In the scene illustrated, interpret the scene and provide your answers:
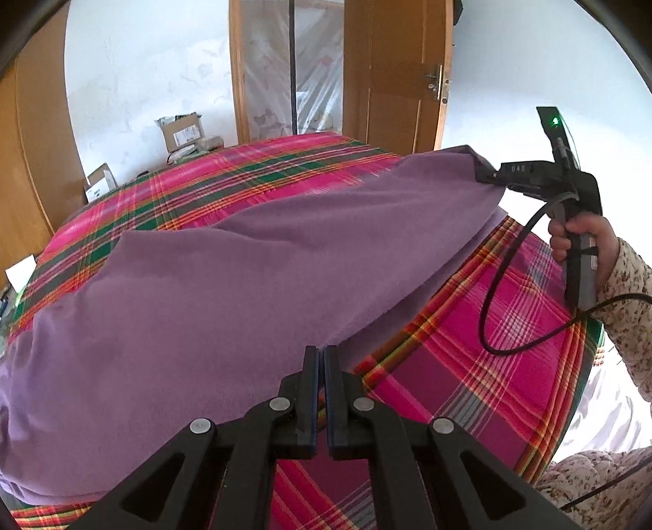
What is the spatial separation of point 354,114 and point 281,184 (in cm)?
162.5

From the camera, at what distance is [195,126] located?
1.04m

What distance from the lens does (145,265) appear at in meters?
0.19

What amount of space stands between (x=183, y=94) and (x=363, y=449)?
61.17 inches

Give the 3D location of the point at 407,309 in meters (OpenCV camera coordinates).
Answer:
(0.060, 0.032, 0.179)

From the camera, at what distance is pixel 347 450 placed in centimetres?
6.0

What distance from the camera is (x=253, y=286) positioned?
18.9 cm

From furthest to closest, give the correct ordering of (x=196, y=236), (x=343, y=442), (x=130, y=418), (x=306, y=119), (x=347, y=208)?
(x=306, y=119), (x=347, y=208), (x=196, y=236), (x=130, y=418), (x=343, y=442)

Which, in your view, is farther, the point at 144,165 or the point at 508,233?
the point at 144,165

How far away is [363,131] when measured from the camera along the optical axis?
62.58 inches

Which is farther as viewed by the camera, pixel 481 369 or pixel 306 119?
pixel 306 119

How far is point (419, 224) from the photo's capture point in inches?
9.44

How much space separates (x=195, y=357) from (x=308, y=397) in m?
0.10

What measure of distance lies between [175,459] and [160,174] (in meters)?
0.59

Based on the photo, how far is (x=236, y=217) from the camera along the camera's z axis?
23.1 cm

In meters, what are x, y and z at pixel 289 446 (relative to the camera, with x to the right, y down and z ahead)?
(-0.011, 0.052, 0.060)

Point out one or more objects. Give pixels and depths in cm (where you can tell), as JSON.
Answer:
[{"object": "plastic curtain", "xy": [287, 73], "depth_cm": 140.8}, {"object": "wardrobe", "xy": [29, 169]}, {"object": "wooden door", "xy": [397, 73], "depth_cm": 103.9}, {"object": "black cable", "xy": [484, 312]}, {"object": "purple cloth", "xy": [225, 285], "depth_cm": 18.8}, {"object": "bed", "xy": [258, 177], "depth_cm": 38.9}]

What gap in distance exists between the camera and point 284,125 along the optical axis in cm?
167.1
